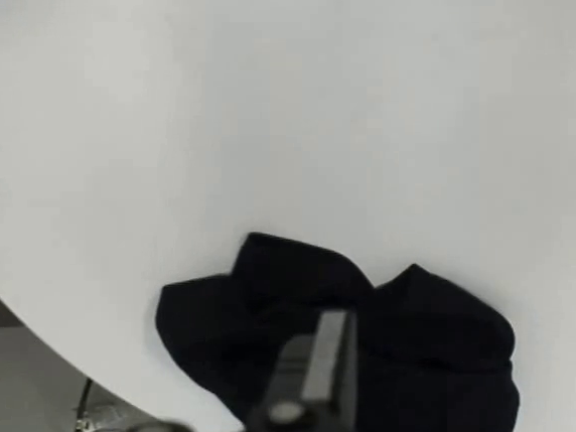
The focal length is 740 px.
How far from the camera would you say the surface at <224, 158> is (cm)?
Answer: 62.5 cm
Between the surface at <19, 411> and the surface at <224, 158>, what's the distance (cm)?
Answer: 95.4 cm
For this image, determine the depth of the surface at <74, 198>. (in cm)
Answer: 66.2 cm
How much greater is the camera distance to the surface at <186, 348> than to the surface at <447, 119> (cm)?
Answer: 8.8 cm
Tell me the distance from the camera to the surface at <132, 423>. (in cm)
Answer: 125.4 cm
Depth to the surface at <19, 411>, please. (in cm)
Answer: 138.8 cm
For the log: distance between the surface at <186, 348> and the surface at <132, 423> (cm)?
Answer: 64.2 cm
